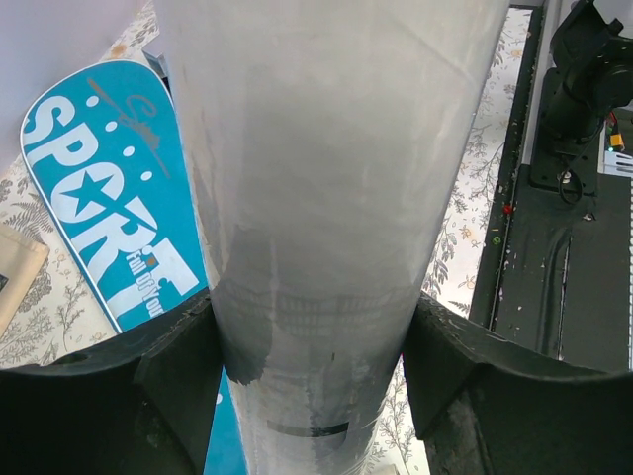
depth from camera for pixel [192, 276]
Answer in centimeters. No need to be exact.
approx. 45 cm
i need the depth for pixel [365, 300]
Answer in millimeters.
approx. 86 mm
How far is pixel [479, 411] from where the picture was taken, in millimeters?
approx. 72 mm
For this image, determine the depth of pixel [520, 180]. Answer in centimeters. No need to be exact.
approx. 46 cm
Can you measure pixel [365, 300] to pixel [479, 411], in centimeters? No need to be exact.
approx. 3 cm
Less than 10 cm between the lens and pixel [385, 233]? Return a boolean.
true
